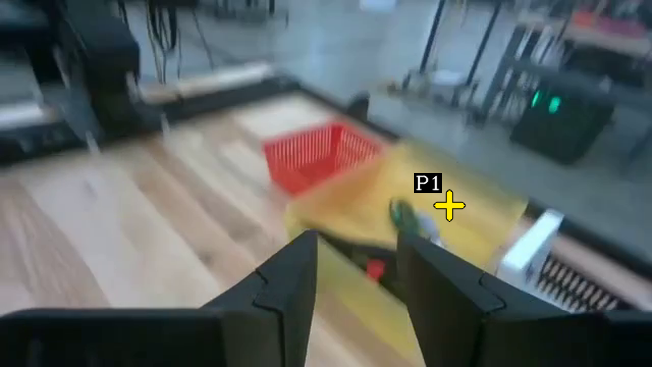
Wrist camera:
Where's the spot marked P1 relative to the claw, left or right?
right
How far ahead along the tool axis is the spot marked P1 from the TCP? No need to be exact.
~35 cm
